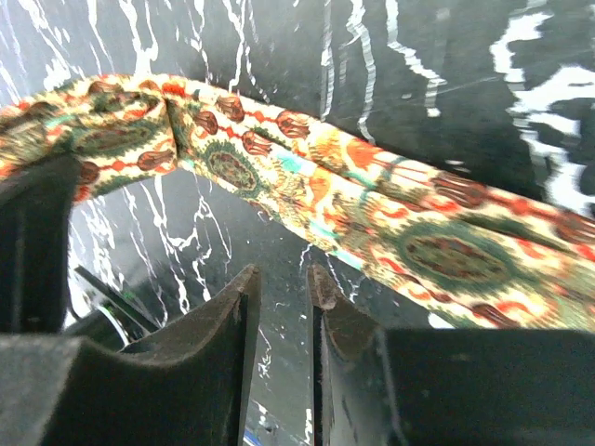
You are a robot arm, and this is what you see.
So which is further, the point at (x=493, y=147) or the point at (x=129, y=56)?
Answer:
point at (x=129, y=56)
How far is the point at (x=192, y=360) to the point at (x=58, y=175) in centimeters? Leave out the unit.
Answer:
14.0
Which is nearest the camera out of the point at (x=58, y=175) and the point at (x=557, y=184)?
Answer:
point at (x=557, y=184)
Of the point at (x=308, y=367) and the point at (x=540, y=80), which sits deeper in the scene?
Answer:
point at (x=308, y=367)
Estimate, in the real 3D scene, the distance from the point at (x=129, y=56) to the point at (x=557, y=184). Use centimeters. Leave out the unit.
Answer:
21.6
Depth reading at the point at (x=192, y=360) in centimeters? Leave out the unit.
Answer:
6.8
In three-dimensional space, how far apart are the point at (x=308, y=367) and the point at (x=493, y=147) in centimeters? Leave out the unit.
Answer:
17.5
